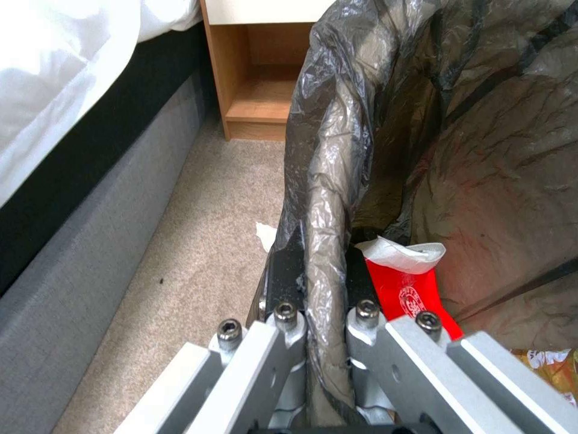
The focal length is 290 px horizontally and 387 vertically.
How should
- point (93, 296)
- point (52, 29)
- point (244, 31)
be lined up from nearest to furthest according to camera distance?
1. point (52, 29)
2. point (93, 296)
3. point (244, 31)

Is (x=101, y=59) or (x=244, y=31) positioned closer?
(x=101, y=59)

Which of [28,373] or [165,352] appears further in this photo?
[165,352]

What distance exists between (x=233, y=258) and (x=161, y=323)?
189 millimetres

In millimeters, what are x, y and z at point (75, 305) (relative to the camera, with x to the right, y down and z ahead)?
(-395, 122, 542)

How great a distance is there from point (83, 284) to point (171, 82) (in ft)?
1.46

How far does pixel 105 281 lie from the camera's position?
611 mm

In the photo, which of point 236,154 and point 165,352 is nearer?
point 165,352

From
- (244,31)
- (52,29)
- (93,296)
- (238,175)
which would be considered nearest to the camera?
(52,29)

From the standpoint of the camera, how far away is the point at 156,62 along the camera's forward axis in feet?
2.33

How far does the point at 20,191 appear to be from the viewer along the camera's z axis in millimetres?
440

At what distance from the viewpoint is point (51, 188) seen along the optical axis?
48.6 centimetres

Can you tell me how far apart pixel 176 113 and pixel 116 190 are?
0.30 m

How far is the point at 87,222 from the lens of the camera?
556mm

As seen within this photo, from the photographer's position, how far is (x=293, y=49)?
1139 millimetres

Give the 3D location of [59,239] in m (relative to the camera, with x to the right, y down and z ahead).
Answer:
(-0.404, 0.027, 0.516)

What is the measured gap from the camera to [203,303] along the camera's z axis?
25.71 inches

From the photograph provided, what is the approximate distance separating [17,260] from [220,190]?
0.47 metres

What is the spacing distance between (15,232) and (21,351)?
139mm

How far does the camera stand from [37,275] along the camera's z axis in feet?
1.57

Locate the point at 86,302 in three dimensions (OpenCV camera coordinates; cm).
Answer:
(-39.2, 12.2, 56.7)

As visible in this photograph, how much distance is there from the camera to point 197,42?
2.943 feet

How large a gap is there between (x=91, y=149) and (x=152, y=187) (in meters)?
0.20
